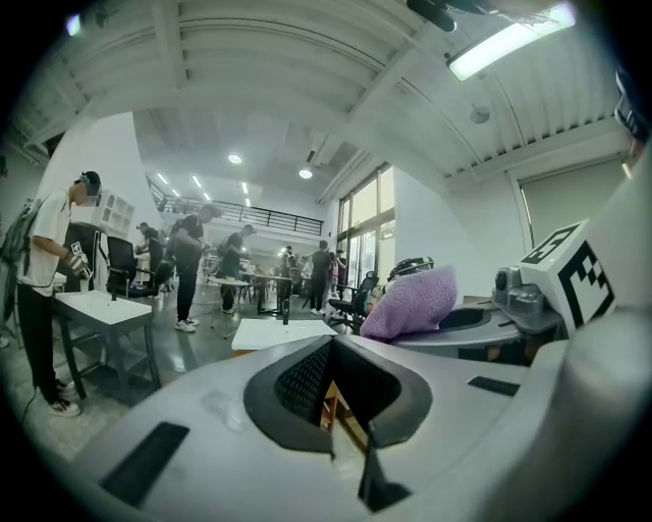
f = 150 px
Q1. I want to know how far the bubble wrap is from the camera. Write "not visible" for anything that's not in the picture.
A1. not visible

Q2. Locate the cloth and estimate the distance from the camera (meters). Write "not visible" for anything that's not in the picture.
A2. (414, 304), 0.11 m

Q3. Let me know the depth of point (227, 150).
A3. about 3.64 m

